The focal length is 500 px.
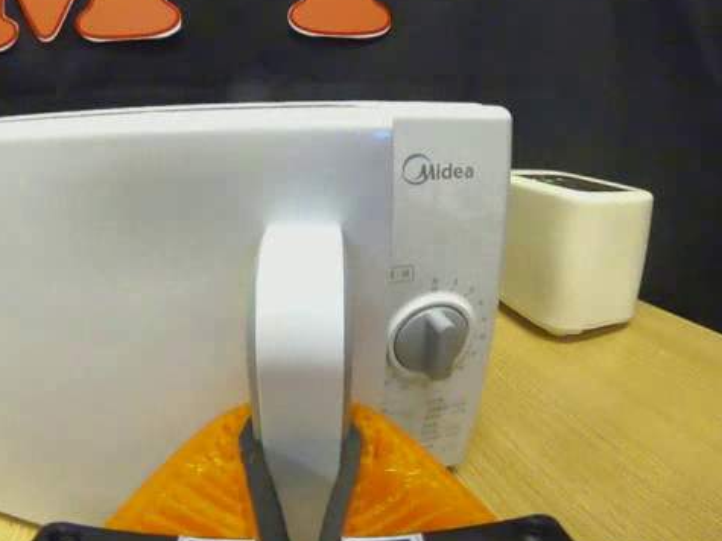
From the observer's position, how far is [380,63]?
0.614 m

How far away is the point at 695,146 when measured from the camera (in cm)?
69.1

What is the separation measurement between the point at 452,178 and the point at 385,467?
0.447 feet

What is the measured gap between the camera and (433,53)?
61.7 centimetres

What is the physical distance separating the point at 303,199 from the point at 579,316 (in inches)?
16.81

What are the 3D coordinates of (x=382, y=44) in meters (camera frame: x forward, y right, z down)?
(0.606, 0.039, -0.349)

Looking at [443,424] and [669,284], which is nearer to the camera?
[443,424]

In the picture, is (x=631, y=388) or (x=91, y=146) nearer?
(x=91, y=146)

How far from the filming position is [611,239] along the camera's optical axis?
433 millimetres

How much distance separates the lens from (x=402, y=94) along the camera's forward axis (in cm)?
63.2

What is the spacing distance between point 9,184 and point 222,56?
57.0 centimetres

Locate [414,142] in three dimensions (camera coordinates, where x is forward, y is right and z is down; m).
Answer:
(0.190, 0.023, -0.058)

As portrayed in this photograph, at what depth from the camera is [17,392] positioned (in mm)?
133

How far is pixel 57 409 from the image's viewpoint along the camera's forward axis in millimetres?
137

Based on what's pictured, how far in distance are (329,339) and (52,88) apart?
668 millimetres

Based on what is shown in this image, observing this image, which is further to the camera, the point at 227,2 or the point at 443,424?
the point at 227,2

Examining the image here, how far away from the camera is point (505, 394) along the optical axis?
393 millimetres

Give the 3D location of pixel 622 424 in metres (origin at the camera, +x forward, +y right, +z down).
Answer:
(0.339, 0.214, 0.149)

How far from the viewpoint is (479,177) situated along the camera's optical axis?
202 mm

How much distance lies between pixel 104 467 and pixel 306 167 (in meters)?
0.144

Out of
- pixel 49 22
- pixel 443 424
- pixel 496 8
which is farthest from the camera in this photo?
pixel 496 8

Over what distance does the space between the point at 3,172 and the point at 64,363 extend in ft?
0.227

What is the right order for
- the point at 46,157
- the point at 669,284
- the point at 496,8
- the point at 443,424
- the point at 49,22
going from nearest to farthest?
the point at 46,157 < the point at 443,424 < the point at 49,22 < the point at 496,8 < the point at 669,284
